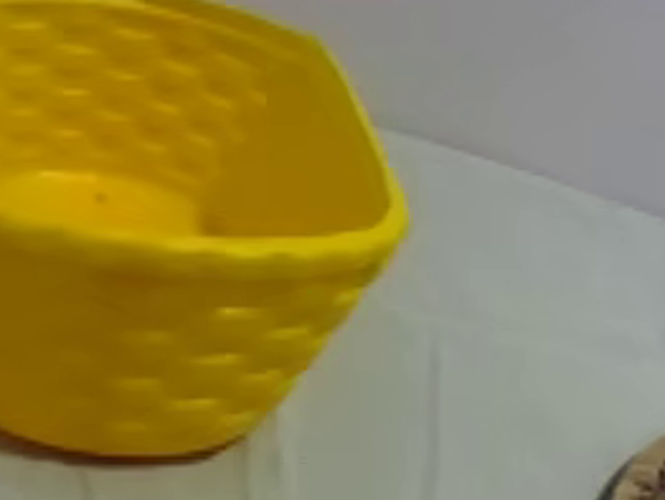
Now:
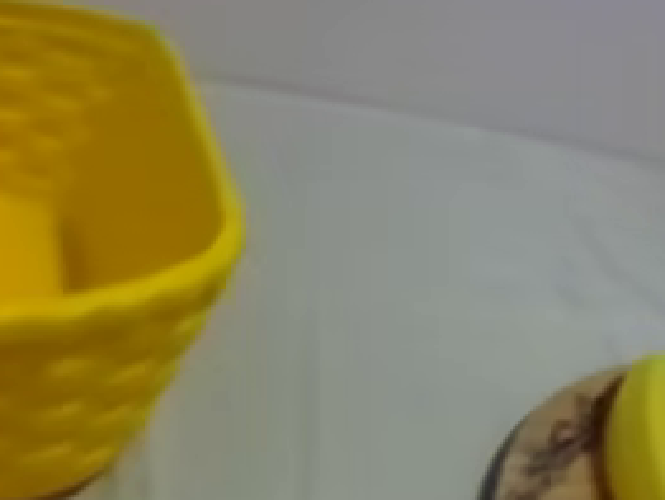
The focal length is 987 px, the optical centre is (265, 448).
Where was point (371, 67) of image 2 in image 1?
[502, 126]
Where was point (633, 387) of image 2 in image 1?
out of view
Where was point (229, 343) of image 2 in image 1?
[359, 351]
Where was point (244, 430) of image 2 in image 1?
[371, 429]
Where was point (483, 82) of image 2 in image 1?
[605, 154]
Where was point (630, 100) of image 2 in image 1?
out of view
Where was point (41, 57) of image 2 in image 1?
[210, 54]
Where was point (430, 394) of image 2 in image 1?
[546, 423]
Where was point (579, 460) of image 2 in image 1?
out of view
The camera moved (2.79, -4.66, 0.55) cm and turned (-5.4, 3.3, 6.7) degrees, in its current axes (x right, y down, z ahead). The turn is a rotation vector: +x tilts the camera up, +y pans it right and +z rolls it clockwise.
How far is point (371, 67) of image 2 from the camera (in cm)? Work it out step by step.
Same point in image 1: (502, 126)
Lens distortion: too large to triangulate
Estimated depth ≈ 67.9 cm
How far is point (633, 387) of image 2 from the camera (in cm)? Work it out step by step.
Same point in image 1: out of view, so can't triangulate
Estimated depth ≈ 46.1 cm
